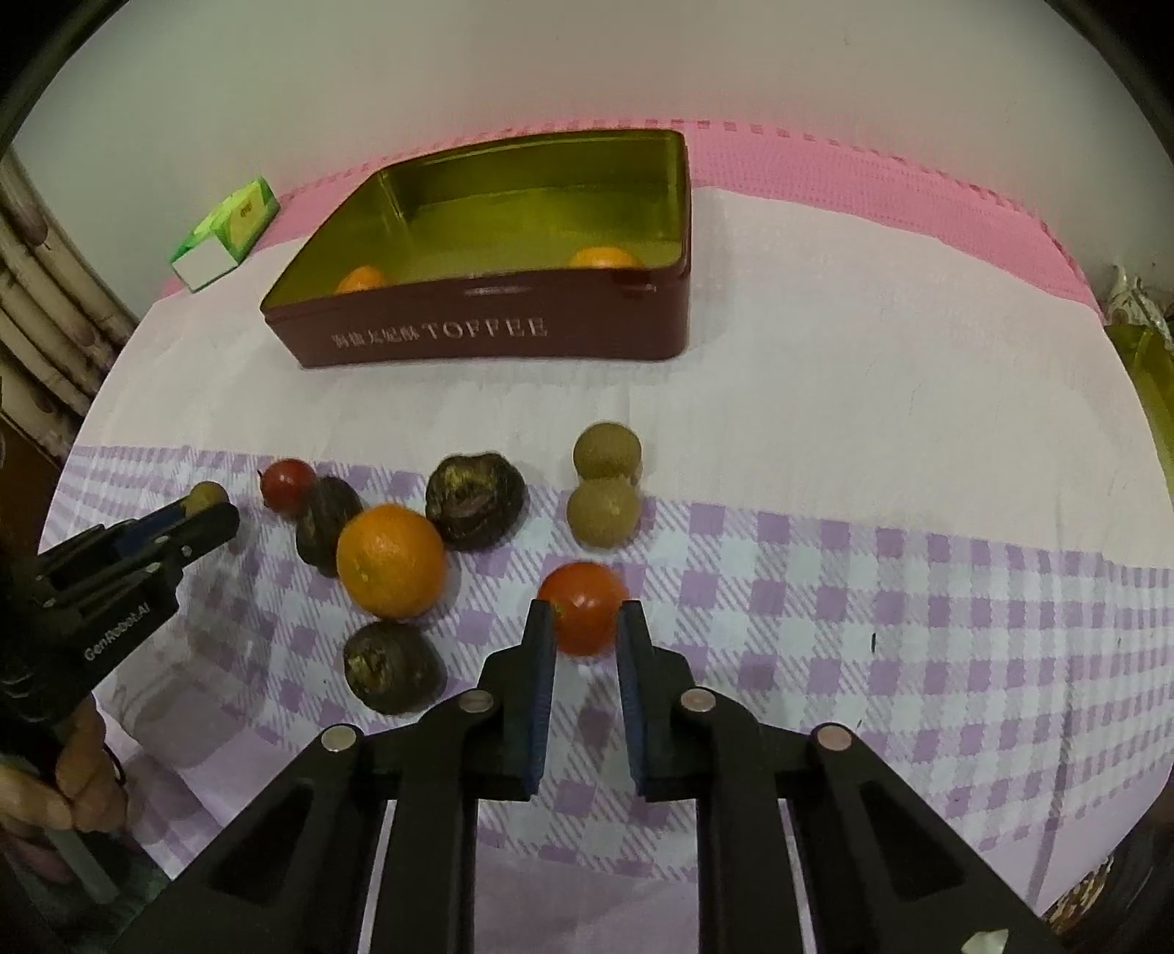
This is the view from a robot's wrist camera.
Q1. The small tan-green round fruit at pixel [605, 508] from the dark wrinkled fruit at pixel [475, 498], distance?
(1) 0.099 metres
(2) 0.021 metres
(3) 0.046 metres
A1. 3

